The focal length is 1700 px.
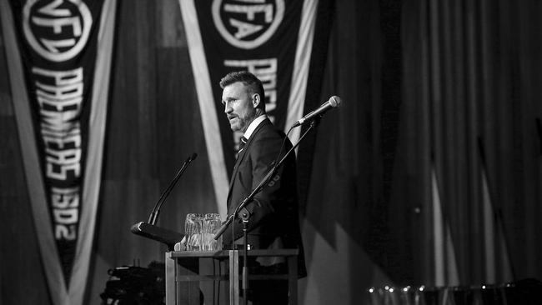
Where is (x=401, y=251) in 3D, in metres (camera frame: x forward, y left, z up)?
(12.62, -0.97, -0.74)

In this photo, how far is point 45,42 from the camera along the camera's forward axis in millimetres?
12617

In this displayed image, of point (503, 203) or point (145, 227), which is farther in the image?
point (503, 203)

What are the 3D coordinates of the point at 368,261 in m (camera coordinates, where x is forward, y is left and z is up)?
(12.62, -0.72, -0.81)

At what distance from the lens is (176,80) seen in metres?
12.8

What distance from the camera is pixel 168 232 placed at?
23.9 feet

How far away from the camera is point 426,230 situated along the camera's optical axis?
497 inches

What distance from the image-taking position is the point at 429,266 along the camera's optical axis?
12586 mm

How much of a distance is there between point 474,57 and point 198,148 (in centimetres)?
219

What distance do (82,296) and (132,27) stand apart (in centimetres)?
207

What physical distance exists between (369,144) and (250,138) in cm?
508

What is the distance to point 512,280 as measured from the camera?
1255 cm

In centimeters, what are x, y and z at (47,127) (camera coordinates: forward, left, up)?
(1262, 166, 19)

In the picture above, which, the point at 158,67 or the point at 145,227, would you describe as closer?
the point at 145,227

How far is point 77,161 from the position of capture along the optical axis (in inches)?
495

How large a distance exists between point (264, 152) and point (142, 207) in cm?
539

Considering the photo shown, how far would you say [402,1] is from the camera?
12906 mm

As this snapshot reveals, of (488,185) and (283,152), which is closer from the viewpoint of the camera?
(283,152)

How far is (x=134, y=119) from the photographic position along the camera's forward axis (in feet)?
42.0

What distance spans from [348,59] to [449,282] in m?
1.83

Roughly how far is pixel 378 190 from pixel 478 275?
0.98 m
